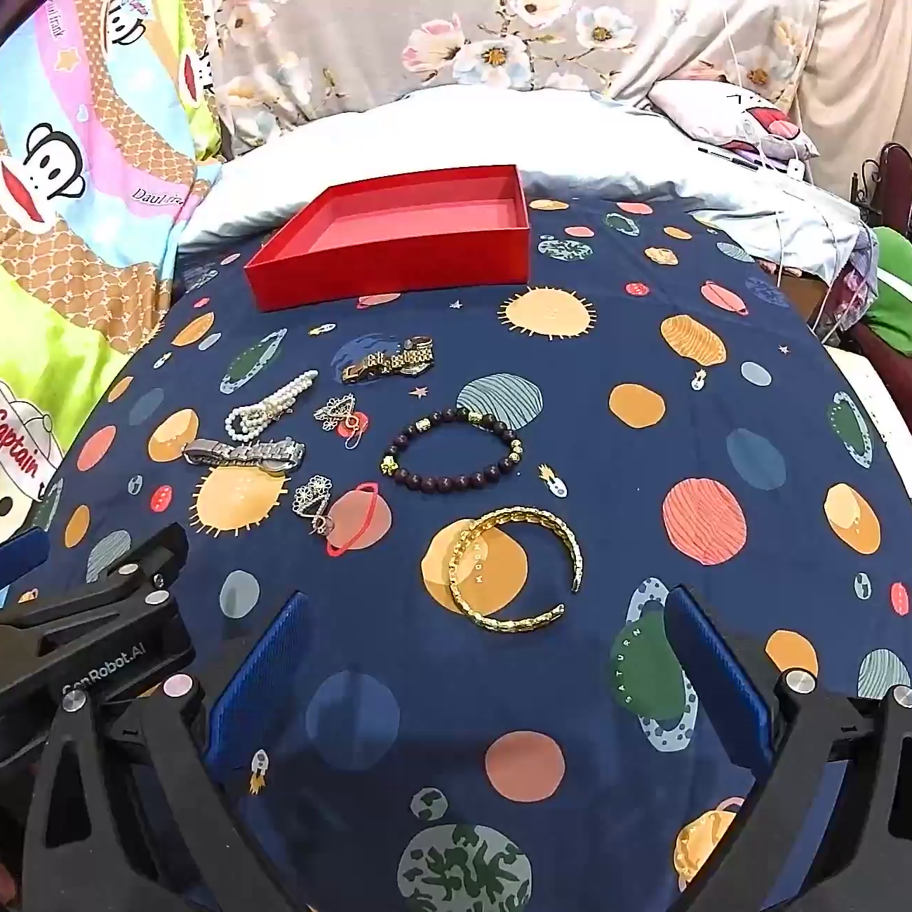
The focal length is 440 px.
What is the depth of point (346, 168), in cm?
52.3
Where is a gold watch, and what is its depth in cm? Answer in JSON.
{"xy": [390, 362], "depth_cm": 27.1}
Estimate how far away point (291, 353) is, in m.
0.29
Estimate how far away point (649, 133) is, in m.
0.73
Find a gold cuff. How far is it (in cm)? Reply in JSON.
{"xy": [516, 569], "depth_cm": 18.8}
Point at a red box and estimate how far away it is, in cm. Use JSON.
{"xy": [404, 239], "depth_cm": 28.9}
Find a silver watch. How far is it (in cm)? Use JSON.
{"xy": [243, 453], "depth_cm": 23.5}
